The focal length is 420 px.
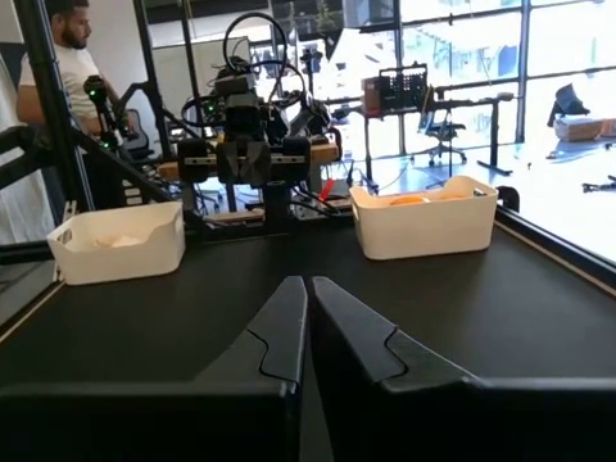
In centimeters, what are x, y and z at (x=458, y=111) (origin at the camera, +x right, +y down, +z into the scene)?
(136.3, -109.1, 391.1)

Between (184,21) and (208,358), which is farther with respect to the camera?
(184,21)

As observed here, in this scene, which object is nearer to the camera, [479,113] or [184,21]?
[184,21]

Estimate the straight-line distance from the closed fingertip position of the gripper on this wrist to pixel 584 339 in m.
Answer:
0.39

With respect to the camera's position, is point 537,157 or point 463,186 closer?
point 463,186

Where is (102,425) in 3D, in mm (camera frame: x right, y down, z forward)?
(-17, 16, 34)

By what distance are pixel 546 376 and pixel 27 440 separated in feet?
1.32

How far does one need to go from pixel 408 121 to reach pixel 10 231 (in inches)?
130.95

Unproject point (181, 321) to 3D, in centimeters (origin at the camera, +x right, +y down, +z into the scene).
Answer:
(-15.3, 10.9, 49.6)

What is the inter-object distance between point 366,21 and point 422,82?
80.0 centimetres

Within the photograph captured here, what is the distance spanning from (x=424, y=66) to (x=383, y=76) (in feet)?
1.16

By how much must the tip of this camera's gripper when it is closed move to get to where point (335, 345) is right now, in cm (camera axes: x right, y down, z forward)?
(0.3, 0.3, -3.1)

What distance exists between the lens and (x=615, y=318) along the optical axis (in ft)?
1.39

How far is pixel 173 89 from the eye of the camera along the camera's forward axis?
3.10 metres

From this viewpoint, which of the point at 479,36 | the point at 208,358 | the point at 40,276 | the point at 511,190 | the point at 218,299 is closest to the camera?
the point at 208,358

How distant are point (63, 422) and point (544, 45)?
4.71m

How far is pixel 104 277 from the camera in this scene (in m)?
0.63

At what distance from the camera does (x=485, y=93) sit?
3993 millimetres

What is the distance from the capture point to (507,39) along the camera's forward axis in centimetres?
388.4

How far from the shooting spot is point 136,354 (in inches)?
17.20

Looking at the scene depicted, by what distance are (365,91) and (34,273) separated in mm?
3049

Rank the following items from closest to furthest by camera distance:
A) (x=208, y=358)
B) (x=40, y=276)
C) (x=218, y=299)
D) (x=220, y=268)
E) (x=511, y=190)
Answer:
(x=208, y=358) < (x=218, y=299) < (x=220, y=268) < (x=511, y=190) < (x=40, y=276)

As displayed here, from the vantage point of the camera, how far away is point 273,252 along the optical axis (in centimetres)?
68.9

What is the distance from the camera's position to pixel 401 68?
11.656 feet

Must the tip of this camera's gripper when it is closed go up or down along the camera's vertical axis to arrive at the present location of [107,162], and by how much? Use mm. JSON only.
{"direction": "up", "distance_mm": 143}

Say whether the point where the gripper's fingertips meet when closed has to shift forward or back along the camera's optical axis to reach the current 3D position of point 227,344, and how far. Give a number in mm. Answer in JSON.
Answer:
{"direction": "forward", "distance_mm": 332}

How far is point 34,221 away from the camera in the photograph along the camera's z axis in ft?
9.98
